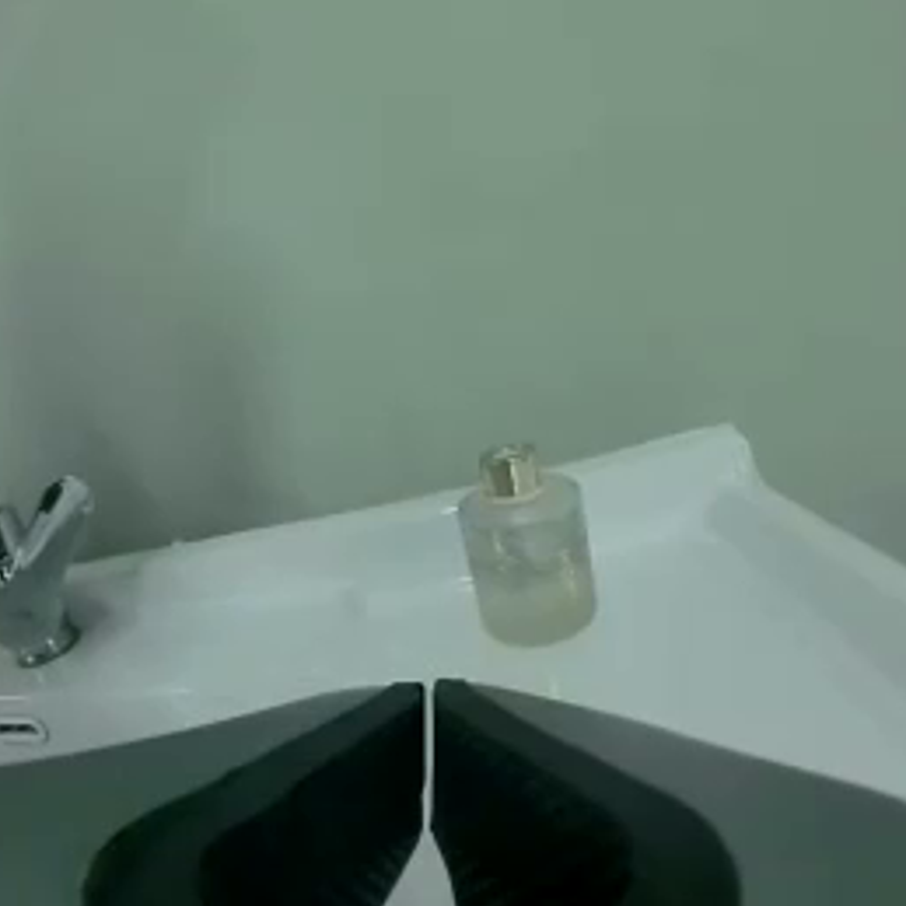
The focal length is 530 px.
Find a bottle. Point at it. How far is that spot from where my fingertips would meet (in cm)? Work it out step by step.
Where the fingertips would meet: at (395, 672), depth ≈ 10.7 cm
Bottle: at (526, 554), depth ≈ 25.7 cm
Ahead = object depth - fingertip depth = 25.7 - 10.7 = 15.0 cm
Right of the fingertips ≈ 5.6 cm
Down from the fingertips ≈ 1.2 cm
Total distance = √(ahead² + right² + down²) = √(15.0² + 5.6² + 1.2²) = 16.1 cm
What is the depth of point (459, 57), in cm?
41.3
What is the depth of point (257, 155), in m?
0.431
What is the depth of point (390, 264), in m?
0.449
